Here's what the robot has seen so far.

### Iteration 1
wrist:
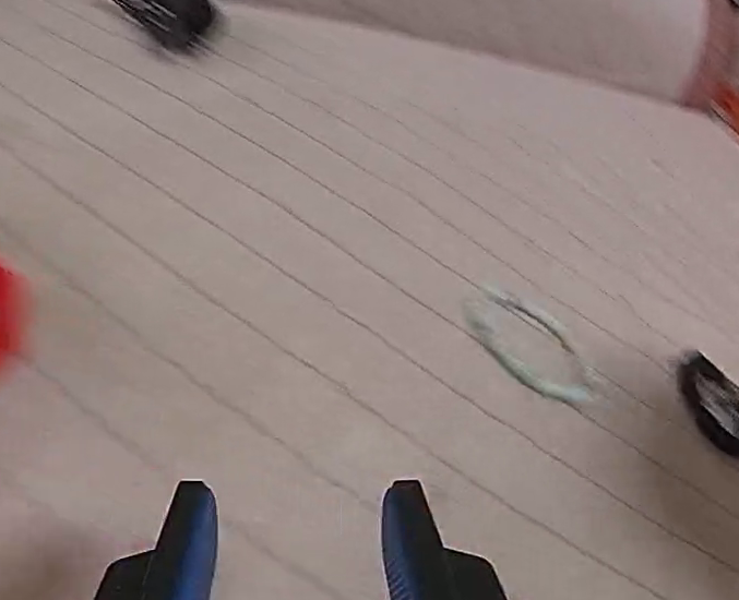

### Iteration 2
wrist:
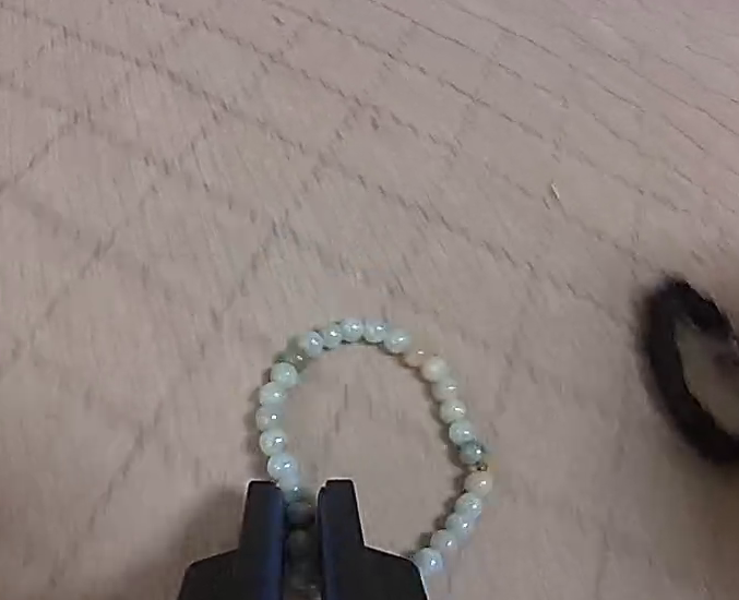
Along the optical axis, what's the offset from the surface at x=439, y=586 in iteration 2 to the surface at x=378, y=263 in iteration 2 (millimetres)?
~49 millimetres

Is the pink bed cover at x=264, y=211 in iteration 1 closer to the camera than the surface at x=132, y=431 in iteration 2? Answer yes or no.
no

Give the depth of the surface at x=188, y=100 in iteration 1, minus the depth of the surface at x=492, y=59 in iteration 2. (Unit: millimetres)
79 millimetres

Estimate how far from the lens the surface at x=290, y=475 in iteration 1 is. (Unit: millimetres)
~198 millimetres

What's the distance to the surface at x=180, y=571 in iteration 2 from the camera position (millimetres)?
~114 millimetres

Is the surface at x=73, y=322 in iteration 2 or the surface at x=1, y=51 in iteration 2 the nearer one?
the surface at x=73, y=322 in iteration 2

